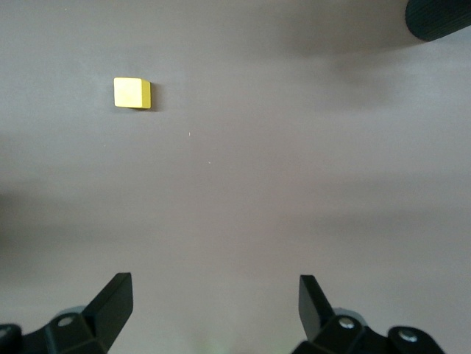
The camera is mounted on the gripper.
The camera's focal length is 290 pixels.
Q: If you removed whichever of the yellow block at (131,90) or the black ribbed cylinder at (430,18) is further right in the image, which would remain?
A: The yellow block.
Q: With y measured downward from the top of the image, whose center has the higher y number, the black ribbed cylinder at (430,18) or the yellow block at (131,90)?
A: The yellow block.
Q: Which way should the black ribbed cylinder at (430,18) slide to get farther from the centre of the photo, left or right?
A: Right.
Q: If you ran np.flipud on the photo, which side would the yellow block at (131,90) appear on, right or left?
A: Left.
